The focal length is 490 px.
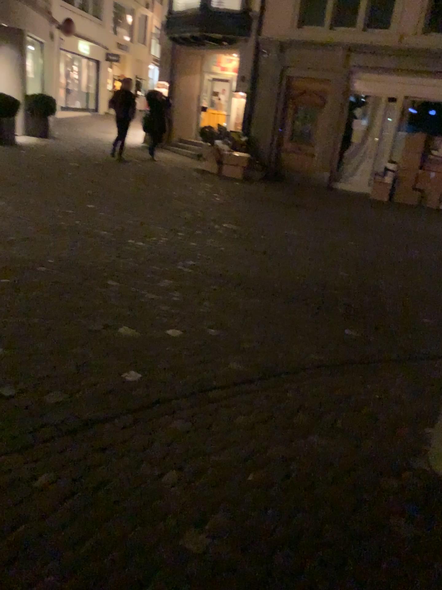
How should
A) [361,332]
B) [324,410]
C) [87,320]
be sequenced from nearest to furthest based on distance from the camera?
[324,410], [87,320], [361,332]

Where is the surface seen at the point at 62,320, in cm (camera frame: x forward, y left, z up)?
(315, 103, -21)

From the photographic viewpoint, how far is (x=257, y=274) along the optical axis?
4.70 meters

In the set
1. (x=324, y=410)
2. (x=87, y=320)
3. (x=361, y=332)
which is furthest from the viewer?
(x=361, y=332)

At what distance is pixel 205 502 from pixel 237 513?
0.13 metres

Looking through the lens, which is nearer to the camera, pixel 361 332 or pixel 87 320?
pixel 87 320

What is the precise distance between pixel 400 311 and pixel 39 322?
298 centimetres

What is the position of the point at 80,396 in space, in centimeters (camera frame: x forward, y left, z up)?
(241, 69, -54)

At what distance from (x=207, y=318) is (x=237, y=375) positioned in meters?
0.79

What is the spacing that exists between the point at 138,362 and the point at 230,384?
55 cm

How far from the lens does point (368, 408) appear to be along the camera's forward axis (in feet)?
8.67

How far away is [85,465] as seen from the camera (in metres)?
1.95

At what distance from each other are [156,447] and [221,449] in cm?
28

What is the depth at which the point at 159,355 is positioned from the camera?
2908 mm

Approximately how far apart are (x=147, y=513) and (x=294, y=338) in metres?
1.90

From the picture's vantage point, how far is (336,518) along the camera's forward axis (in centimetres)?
184

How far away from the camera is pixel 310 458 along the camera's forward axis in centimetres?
216

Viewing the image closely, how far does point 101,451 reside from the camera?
205 cm

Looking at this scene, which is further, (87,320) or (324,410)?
(87,320)

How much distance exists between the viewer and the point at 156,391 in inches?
100.0

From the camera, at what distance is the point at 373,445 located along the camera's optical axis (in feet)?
7.57

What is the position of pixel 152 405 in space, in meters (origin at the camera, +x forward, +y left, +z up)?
(2.42, 0.34, -0.58)
